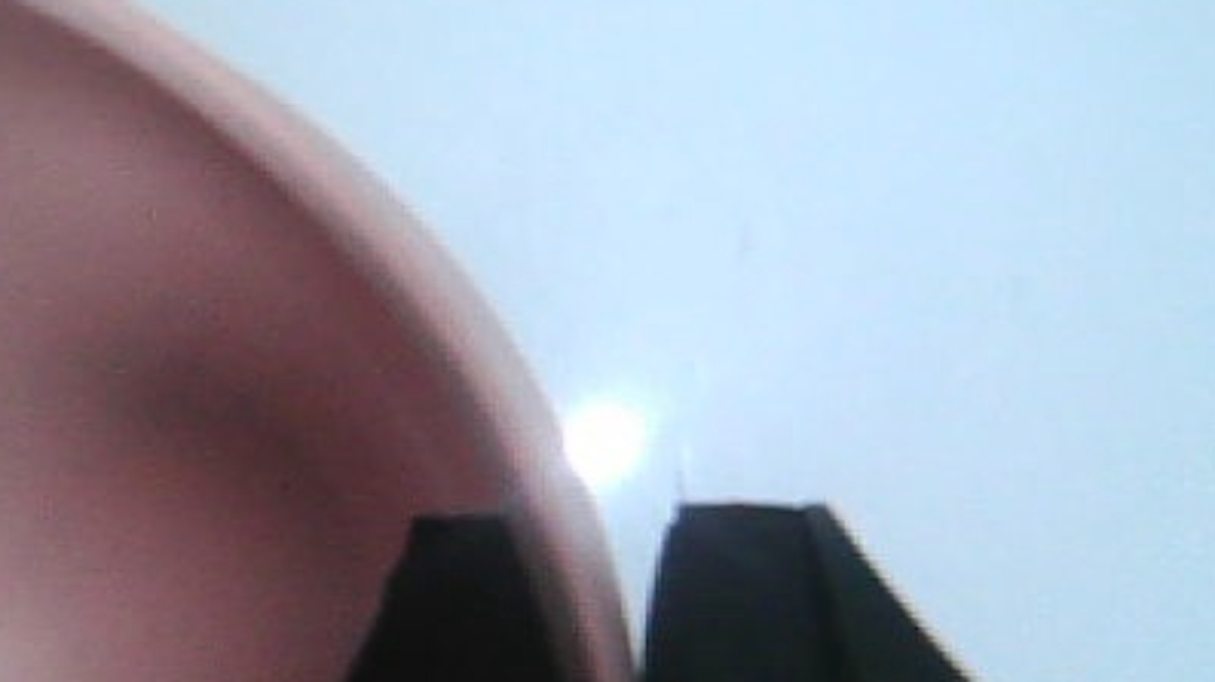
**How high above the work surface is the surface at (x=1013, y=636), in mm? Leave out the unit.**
0

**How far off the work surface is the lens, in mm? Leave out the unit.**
372

